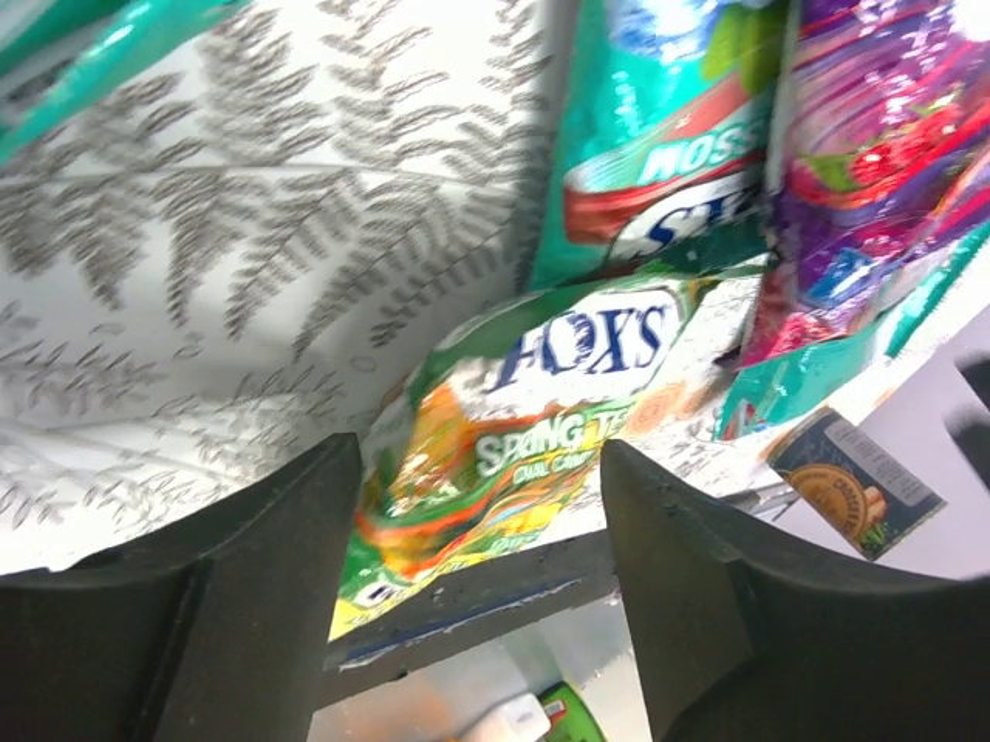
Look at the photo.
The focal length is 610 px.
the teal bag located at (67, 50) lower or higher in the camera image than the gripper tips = higher
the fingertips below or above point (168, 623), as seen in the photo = above
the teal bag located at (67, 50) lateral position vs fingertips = 4.8 centimetres to the left
